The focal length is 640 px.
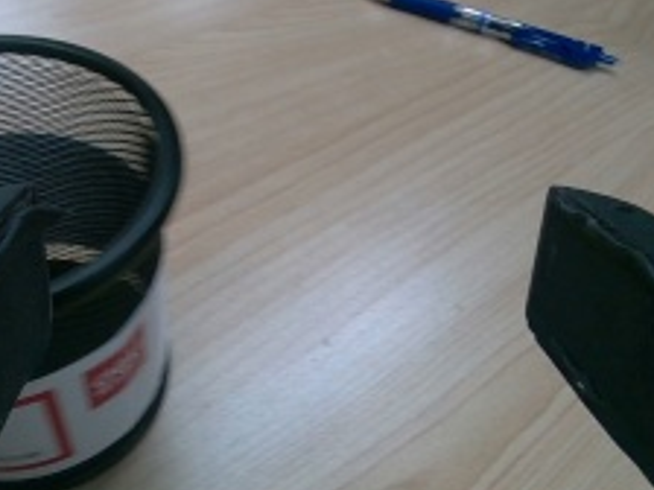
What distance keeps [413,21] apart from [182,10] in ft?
0.446

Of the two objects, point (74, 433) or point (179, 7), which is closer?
point (74, 433)

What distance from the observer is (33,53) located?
0.151 meters

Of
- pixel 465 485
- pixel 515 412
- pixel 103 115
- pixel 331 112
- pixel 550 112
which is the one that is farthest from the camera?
pixel 550 112

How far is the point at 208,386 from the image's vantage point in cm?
21.3

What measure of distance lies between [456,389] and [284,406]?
2.45 inches

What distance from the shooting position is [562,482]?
0.217 meters

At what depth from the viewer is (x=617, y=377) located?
0.280ft

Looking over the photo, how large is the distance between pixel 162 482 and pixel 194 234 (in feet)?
0.324

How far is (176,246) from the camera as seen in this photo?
24.7cm

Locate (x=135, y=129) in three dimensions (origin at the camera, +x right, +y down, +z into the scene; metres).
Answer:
(-0.048, -0.029, 0.153)

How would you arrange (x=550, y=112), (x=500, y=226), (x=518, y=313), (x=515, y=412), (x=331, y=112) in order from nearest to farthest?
(x=515, y=412)
(x=518, y=313)
(x=500, y=226)
(x=331, y=112)
(x=550, y=112)

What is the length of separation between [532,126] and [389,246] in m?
0.120

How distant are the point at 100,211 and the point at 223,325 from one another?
0.078 meters

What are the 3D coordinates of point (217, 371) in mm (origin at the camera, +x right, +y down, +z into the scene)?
(-38, 44, 217)

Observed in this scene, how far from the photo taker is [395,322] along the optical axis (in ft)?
0.801

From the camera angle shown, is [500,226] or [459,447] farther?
[500,226]

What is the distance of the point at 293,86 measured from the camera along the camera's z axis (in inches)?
12.74

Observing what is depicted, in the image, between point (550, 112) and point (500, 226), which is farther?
point (550, 112)

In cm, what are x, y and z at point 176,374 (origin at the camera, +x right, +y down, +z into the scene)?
(-5.2, 4.5, 21.4)

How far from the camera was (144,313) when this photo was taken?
0.150 m

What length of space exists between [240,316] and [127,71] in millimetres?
108

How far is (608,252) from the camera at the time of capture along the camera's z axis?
0.085m
